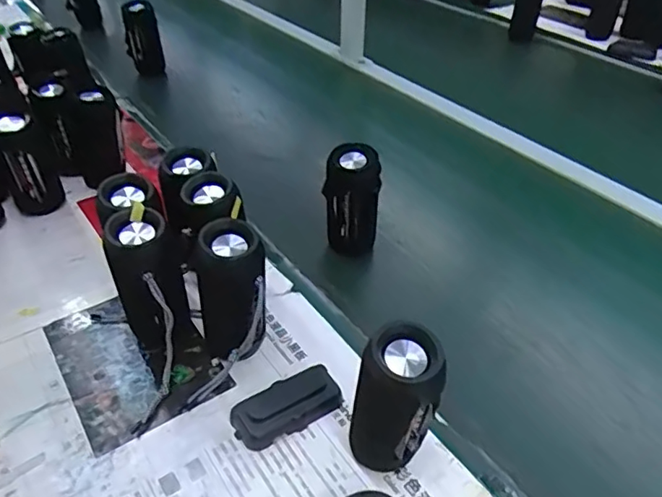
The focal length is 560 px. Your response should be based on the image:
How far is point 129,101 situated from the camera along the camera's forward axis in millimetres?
1096

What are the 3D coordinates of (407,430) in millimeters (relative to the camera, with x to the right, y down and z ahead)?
(61, 145, 445)

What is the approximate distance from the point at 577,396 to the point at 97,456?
48.7cm

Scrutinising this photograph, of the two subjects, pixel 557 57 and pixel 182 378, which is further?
pixel 557 57

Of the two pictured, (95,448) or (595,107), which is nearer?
(95,448)

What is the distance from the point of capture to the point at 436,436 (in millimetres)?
529

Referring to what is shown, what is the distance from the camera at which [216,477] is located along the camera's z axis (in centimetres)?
50.4

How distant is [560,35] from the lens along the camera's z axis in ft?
4.886

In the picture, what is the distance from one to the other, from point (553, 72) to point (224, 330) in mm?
1318

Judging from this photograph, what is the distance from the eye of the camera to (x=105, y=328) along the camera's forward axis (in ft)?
2.124

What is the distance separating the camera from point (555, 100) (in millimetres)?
1555

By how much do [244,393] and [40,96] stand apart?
0.566 m

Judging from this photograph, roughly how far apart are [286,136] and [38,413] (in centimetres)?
83.9

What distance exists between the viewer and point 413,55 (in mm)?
1434

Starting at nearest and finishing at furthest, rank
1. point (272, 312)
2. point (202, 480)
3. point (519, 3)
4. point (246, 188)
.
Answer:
point (202, 480) < point (272, 312) < point (246, 188) < point (519, 3)

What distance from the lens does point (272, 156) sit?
1271mm

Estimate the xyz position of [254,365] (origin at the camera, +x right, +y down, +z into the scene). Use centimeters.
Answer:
(-8.2, 12.6, 60.1)

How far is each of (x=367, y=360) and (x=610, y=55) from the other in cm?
136.7

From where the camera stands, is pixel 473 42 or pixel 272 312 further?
pixel 473 42

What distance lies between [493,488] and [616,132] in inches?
52.12

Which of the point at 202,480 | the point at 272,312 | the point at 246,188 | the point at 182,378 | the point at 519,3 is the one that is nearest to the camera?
the point at 202,480

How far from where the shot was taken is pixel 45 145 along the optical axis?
2.555 ft

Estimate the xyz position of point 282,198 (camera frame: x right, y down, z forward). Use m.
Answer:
(-0.119, -0.122, 1.357)
